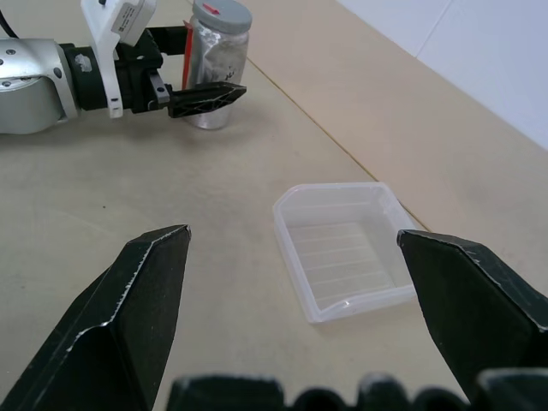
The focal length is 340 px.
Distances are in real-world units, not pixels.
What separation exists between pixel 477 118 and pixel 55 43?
60.6cm

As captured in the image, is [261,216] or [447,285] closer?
[447,285]

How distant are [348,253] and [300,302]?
0.070 metres

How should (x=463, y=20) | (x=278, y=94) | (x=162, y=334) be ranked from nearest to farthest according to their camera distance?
(x=162, y=334) < (x=278, y=94) < (x=463, y=20)

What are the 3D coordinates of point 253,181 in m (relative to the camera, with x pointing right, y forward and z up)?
(-0.015, 0.314, 0.021)

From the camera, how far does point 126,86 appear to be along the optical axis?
10.38 inches

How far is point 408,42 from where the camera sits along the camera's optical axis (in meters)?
0.660

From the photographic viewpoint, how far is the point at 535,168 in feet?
1.661

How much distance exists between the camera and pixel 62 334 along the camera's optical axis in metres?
0.057

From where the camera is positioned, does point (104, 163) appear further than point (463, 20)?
No

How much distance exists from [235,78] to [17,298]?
0.789 ft

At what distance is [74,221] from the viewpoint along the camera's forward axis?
235 millimetres

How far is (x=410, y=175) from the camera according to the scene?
395mm

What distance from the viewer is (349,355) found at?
229 mm

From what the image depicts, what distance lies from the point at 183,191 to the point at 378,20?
24.40 inches

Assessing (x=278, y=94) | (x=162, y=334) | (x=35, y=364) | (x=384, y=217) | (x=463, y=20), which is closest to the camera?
(x=35, y=364)

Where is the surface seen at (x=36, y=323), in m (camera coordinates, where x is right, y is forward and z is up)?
(-0.131, 0.189, -0.067)

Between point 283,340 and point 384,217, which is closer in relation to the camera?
point 283,340

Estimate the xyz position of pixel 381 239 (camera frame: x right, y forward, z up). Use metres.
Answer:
(0.102, 0.308, -0.031)

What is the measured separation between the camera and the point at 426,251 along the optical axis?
88 millimetres

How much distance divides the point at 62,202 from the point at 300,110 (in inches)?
11.18

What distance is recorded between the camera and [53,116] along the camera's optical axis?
0.852ft

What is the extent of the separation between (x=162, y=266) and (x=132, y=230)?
0.596ft
